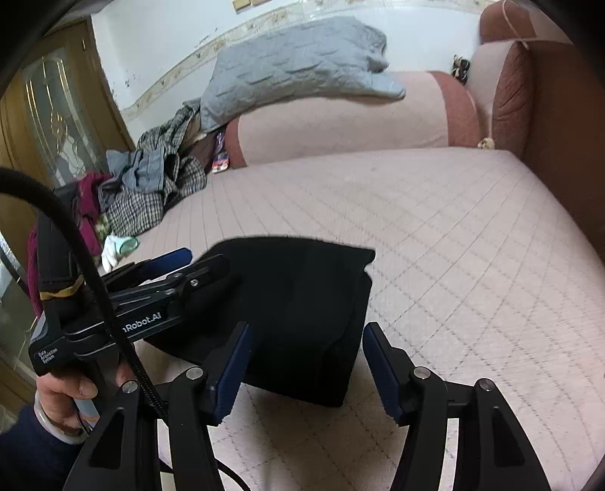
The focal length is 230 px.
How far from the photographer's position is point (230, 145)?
69.2 cm

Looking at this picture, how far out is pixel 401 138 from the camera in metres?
0.495

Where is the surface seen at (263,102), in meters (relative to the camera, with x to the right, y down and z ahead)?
(-0.123, -0.512, 0.582)

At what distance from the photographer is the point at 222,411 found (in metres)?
0.066

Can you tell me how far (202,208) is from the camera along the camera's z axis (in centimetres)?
51.5

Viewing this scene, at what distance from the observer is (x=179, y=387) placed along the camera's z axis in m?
0.064

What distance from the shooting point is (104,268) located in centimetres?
42.3

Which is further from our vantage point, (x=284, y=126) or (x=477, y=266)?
(x=284, y=126)

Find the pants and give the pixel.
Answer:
(302, 302)

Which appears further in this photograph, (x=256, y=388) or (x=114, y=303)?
(x=256, y=388)

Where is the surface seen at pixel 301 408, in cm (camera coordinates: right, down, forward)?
(-0.2, 10.9, 15.9)

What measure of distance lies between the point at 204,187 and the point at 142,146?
335 millimetres

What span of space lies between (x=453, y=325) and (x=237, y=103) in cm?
78.7

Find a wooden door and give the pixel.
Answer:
(56, 113)

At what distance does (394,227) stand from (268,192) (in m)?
0.287

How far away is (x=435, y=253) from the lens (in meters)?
0.231

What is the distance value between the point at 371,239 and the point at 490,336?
180 millimetres

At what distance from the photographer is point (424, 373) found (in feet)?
0.232

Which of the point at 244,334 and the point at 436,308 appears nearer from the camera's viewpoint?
the point at 244,334
